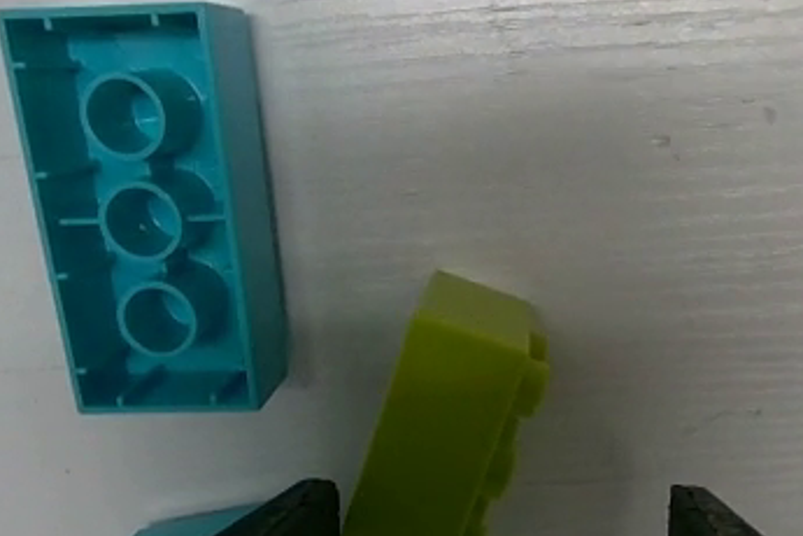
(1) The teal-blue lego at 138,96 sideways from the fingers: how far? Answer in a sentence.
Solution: The left-right offset of the teal-blue lego at 138,96 with respect to the end effector is 57 millimetres to the left.
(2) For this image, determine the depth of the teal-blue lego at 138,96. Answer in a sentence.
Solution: In camera coordinates, the teal-blue lego at 138,96 has a depth of 143 millimetres.
